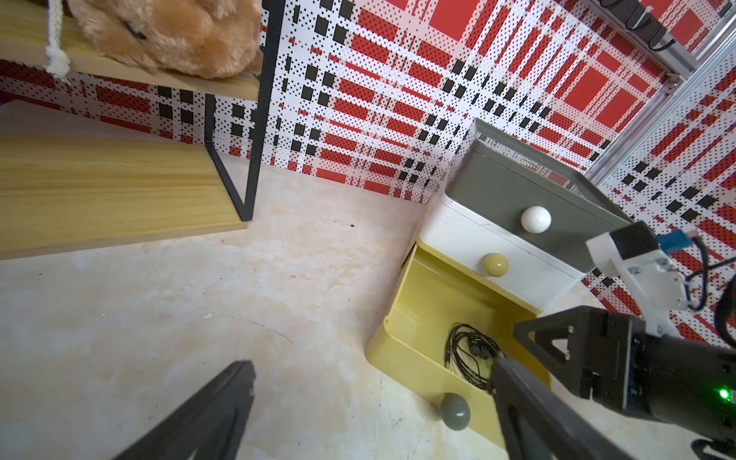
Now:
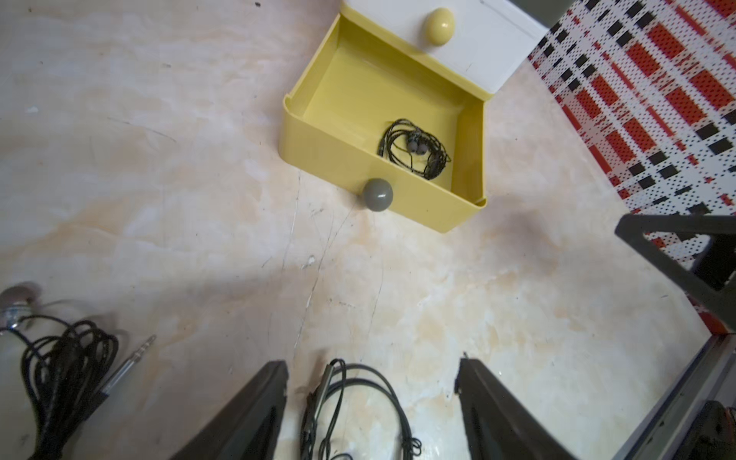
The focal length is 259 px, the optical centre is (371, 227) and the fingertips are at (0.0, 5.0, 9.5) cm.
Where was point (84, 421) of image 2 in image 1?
out of view
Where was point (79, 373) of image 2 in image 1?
out of view
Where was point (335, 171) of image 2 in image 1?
[413, 379]
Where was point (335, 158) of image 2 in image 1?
[415, 369]
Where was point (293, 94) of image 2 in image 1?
[390, 314]
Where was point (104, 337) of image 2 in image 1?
out of view
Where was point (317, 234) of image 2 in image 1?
[397, 451]
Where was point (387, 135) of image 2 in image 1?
[452, 338]
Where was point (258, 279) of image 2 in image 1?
out of view
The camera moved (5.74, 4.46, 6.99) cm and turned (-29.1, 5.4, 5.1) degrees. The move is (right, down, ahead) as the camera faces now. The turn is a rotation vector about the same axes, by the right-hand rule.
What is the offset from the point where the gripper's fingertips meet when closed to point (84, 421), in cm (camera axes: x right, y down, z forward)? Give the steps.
In image 1: out of view, so can't triangulate
Depth ~ 13.2 cm
Right of the camera ~ -14.7 cm
Down from the camera ~ 9.3 cm
Offset = (right, down, depth) - fingertips = (-14.7, 9.3, 13.2) - (0.0, 5.0, 9.5) = (-14.7, 4.3, 3.7) cm
Between the fingers? no
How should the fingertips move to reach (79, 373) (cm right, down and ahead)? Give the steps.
In image 1: out of view, so can't triangulate
Depth ~ 13.8 cm
Right of the camera ~ -15.6 cm
Down from the camera ~ 7.3 cm
Offset = (right, down, depth) - fingertips = (-15.6, 7.3, 13.8) - (0.0, 5.0, 9.5) = (-15.6, 2.3, 4.3) cm
Between the fingers? no
